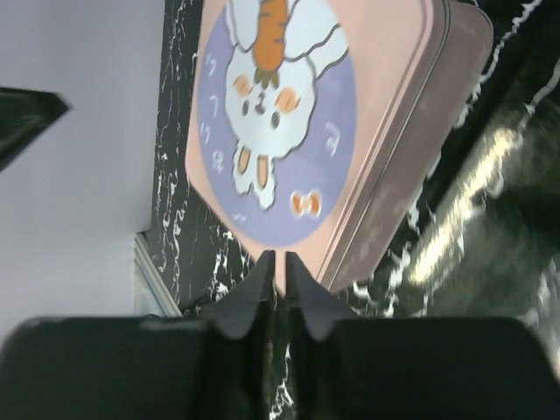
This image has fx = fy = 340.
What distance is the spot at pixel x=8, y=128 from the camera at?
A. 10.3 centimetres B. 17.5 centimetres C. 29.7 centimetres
B.
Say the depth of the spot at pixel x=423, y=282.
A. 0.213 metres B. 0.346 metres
A.
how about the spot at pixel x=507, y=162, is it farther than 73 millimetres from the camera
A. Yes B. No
A.
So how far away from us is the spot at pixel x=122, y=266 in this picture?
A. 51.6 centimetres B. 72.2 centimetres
B.
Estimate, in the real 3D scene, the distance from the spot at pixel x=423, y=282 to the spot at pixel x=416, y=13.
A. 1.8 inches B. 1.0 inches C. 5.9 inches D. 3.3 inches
C.
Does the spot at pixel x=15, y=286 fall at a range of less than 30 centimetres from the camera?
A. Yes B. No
B.
